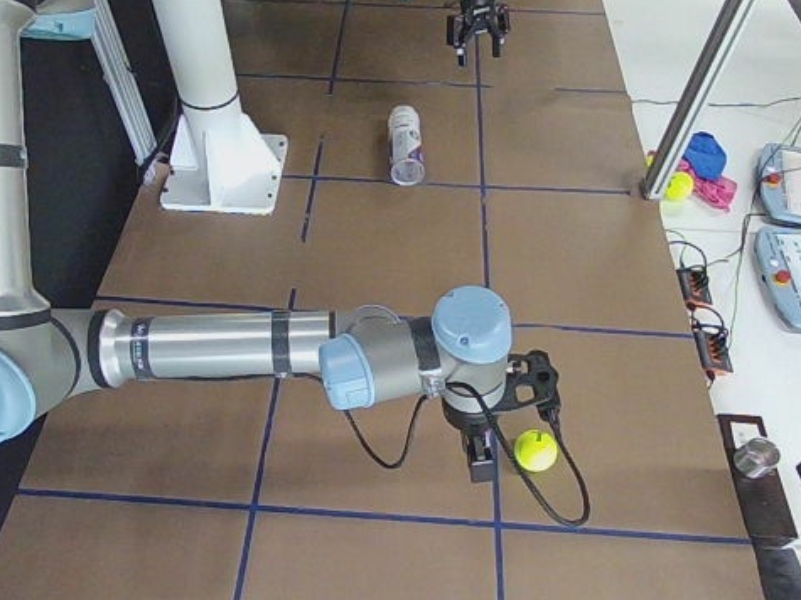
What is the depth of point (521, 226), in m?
1.393
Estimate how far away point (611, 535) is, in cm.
99.9
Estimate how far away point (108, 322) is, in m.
0.724
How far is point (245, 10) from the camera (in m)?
1.908
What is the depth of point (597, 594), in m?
0.945
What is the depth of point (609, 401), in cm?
113.6
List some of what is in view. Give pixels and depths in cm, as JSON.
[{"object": "yellow tennis ball by post", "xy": [680, 184], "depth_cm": 154.5}, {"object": "silver metal cup", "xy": [754, 457], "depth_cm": 108.0}, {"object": "orange black power strip", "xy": [712, 342], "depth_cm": 128.8}, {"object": "pink cloth", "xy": [720, 192], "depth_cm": 157.1}, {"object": "blue cloth", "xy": [705, 155], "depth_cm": 165.8}]
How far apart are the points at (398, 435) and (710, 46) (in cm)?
92.5
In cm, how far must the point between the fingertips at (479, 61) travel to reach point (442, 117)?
26.4
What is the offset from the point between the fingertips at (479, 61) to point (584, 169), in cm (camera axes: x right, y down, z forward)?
27.7, 19.7, 14.3
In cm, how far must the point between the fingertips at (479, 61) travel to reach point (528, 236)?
39.6
